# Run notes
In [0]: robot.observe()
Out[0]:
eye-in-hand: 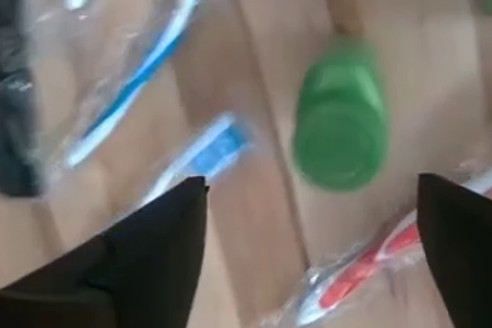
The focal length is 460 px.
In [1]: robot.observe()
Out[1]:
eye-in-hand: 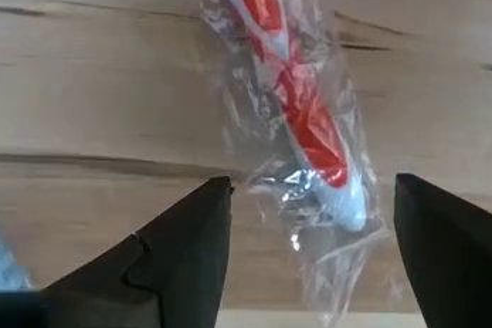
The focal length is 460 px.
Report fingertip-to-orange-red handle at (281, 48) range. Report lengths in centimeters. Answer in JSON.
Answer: {"answer_cm": 3.5}
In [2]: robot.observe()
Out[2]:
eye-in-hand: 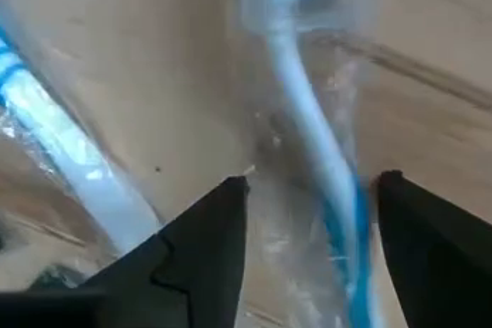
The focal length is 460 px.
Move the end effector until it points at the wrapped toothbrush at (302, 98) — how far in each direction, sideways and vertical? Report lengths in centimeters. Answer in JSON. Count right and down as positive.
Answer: {"right_cm": -0.5, "down_cm": -2.5}
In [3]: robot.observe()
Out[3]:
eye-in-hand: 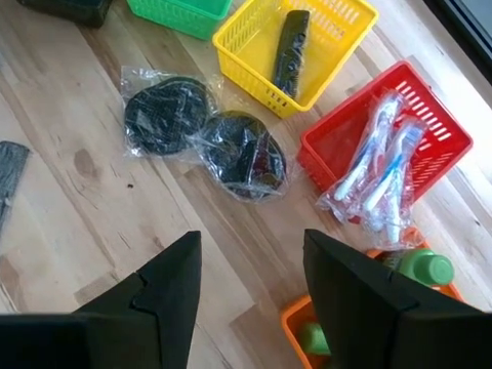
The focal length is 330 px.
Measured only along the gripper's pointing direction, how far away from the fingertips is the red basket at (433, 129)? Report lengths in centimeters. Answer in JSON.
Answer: {"answer_cm": 25.3}
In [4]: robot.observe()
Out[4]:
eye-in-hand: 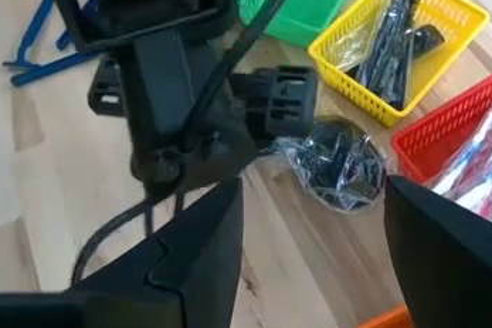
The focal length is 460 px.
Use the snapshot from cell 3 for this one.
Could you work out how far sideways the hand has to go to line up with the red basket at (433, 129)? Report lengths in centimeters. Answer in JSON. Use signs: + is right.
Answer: {"right_cm": 21.0}
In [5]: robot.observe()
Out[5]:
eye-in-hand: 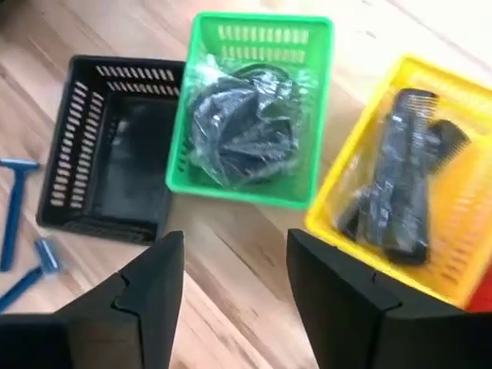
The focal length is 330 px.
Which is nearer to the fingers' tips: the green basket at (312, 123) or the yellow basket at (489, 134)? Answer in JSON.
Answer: {"answer": "green basket"}
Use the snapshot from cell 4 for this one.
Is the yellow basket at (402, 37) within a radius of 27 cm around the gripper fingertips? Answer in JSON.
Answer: {"answer": false}
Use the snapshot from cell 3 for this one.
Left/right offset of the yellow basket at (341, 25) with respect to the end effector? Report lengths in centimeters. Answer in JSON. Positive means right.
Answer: {"right_cm": 12.2}
